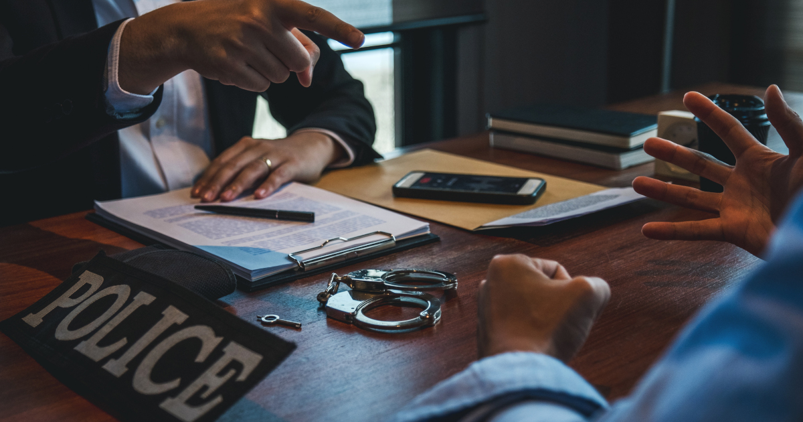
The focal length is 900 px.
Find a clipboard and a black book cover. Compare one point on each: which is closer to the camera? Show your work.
Clipboard: pixel (302, 265), depth ≈ 71.6 cm
Black book cover: pixel (581, 118), depth ≈ 109.3 cm
Depths: 71.6 < 109.3
Answer: clipboard
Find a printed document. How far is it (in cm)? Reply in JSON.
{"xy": [258, 233], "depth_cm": 78.5}
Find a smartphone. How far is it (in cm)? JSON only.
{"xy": [469, 187], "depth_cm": 89.3}
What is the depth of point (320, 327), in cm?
63.4
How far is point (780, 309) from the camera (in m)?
0.405
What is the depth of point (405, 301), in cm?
66.1
